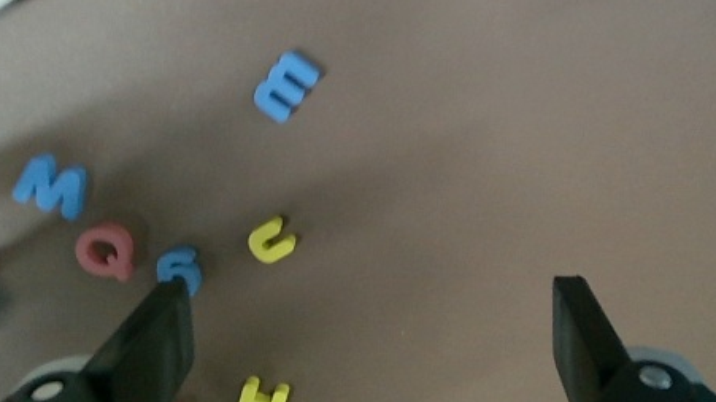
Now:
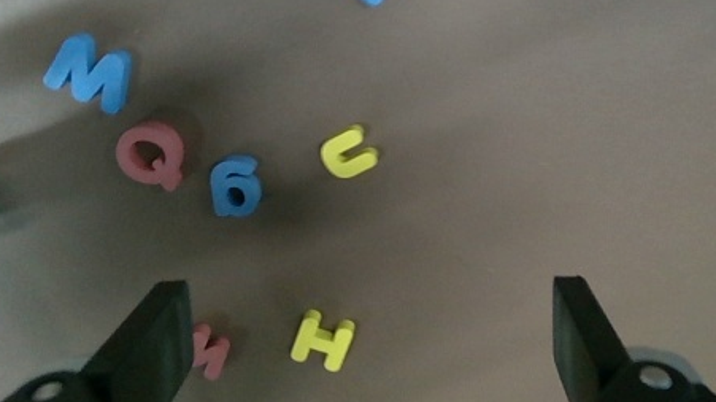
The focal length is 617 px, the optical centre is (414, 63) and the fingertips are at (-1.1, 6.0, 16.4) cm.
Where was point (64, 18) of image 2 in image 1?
[28, 143]
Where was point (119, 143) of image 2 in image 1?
[78, 243]
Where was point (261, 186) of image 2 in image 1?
[201, 273]
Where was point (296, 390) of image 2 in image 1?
out of view
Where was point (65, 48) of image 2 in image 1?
[30, 168]
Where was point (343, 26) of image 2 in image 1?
[259, 139]
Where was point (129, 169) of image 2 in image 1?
[87, 264]
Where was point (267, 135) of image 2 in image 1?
[202, 230]
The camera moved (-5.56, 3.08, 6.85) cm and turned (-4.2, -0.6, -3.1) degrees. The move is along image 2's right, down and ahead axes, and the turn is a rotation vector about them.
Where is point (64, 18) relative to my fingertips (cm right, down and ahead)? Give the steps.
Same point in image 1: (28, 143)
Lens distortion: small
Without the rotation = (28, 143) rotated by (4.2, 0.6, 3.1) degrees = (37, 77)
Shift in y = 77 - 18 = 59 px
Pixels from centre = 77 - 63 = 14 px
Depth = (focal length · move down - pixels from centre · move ahead) / shift = (617 · 3.08 - 14 · 6.85) / 59 = (1900.36 - 95.9) / 59 = 1804.46 / 59 = 30.6 cm
Right of the camera ≈ -17.6 cm
Down from the camera ≈ -2.2 cm
Offset = (right, down, depth) - fingertips = (-17.6, -2.2, 30.6) - (-1.1, 6.0, 16.4) = (-16.5, -8.2, 14.2) cm
Would closing now pinch that exact spot? no
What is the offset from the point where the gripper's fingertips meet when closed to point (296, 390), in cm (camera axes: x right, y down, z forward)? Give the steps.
Same point in image 1: out of view, so can't triangulate
Depth by eye ≈ 37.1 cm
Right of the camera ≈ -7.2 cm
Down from the camera ≈ 19.9 cm
Offset = (right, down, depth) - fingertips = (-7.2, 19.9, 37.1) - (-1.1, 6.0, 16.4) = (-6.1, 13.9, 20.7) cm
Would closing now pinch that exact spot? no
